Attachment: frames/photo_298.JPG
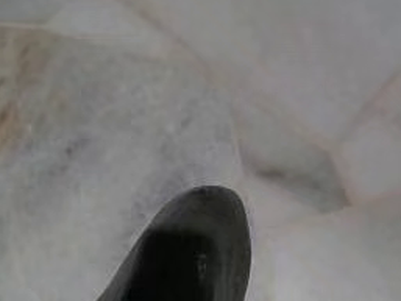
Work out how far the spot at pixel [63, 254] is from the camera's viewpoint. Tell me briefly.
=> Close to 29.0 in.
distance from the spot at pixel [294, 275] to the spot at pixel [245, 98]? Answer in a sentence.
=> They're about 7.7 in apart.
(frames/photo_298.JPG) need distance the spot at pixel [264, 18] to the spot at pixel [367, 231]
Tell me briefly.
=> 10.0 in
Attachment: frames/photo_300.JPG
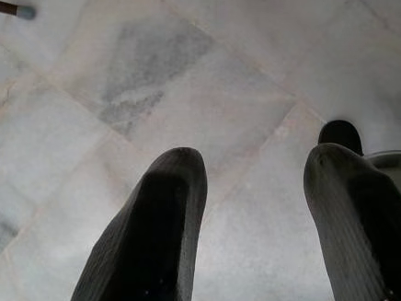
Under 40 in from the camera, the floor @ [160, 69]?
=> Yes.
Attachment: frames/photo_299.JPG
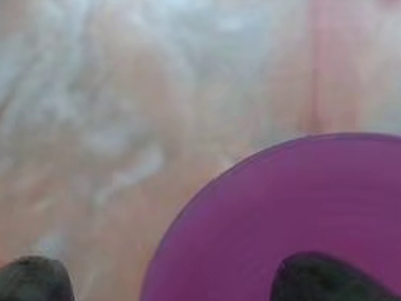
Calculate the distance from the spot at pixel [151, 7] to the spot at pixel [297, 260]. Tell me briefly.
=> Approximately 7.0 in.
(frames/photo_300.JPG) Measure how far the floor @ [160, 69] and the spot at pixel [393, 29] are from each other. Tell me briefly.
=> Around 16.5 in.
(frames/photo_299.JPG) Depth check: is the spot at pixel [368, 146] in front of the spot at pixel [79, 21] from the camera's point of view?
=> Yes.
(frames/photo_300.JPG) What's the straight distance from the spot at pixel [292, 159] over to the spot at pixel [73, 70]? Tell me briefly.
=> Around 18.4 in.
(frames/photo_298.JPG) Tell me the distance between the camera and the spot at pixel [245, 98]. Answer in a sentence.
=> I'd say 26.7 in.
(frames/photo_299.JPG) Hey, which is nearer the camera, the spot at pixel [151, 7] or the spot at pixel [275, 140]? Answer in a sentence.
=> The nearer one is the spot at pixel [275, 140].
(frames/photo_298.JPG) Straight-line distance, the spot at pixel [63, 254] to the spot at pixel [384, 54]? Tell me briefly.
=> Close to 16.6 in.
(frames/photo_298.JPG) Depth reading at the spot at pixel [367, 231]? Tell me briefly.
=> Looks like 25.0 in.
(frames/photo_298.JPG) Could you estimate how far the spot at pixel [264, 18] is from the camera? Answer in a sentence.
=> I'd say 26.6 in.
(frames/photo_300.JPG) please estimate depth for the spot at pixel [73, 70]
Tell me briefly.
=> About 29.7 in.
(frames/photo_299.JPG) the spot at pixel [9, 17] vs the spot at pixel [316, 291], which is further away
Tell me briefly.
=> Farther: the spot at pixel [9, 17]
